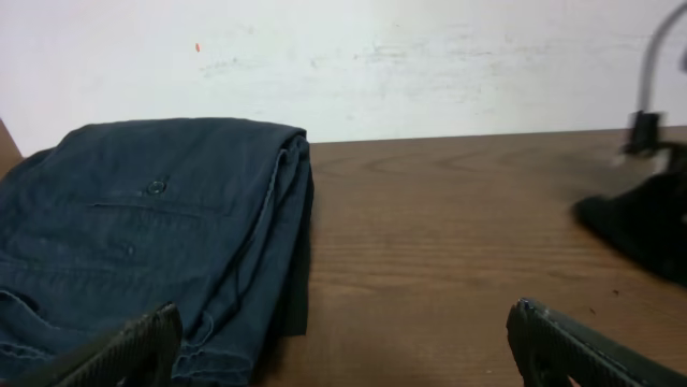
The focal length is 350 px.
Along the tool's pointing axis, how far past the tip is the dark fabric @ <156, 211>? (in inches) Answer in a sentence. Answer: Only counting the approach direction, the dark fabric @ <156, 211> is forward of the fingertip plane by 6.4 in.
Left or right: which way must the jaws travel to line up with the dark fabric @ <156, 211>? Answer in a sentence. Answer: With respect to the fingers, the dark fabric @ <156, 211> is located on the left.
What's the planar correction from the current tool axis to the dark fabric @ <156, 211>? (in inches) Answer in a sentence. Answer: The alignment correction needed for the dark fabric @ <156, 211> in the tool frame is 5.8 in left and 2.3 in down.
